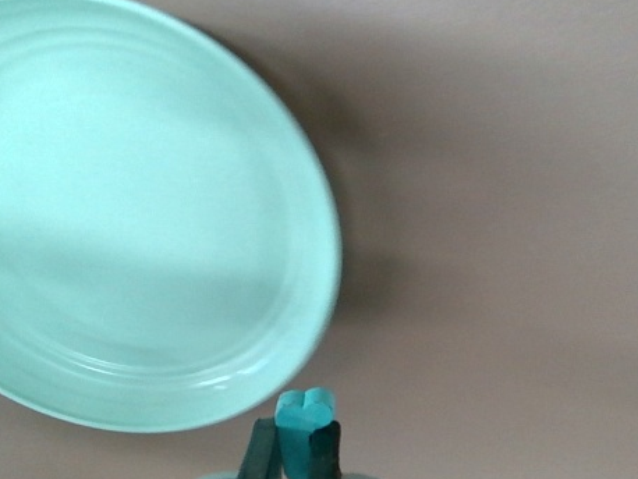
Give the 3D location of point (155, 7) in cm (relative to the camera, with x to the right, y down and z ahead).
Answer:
(-6.2, -8.8, 20.5)

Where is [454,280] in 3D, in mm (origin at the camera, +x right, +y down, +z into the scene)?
(63, 19, 248)

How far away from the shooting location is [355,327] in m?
0.262

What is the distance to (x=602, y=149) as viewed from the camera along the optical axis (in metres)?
0.219

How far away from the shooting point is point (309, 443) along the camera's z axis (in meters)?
0.146

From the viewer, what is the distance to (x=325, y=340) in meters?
0.266

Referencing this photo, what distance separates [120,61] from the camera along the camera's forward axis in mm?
208

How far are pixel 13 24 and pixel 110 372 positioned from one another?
16.2 centimetres

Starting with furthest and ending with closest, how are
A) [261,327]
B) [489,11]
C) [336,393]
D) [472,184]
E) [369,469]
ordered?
[369,469]
[336,393]
[261,327]
[472,184]
[489,11]

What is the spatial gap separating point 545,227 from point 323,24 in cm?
12.7

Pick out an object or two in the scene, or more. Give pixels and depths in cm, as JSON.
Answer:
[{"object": "green plate", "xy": [89, 205], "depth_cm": 23.7}, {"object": "teal letter", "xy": [304, 426], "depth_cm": 15.1}]

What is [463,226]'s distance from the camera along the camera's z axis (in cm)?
23.6

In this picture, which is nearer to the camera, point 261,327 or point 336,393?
point 261,327

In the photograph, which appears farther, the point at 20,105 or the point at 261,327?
the point at 261,327

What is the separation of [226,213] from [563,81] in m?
0.147

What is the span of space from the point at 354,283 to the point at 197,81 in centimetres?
11.2

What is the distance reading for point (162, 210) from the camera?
0.775 ft

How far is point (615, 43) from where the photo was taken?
201 mm
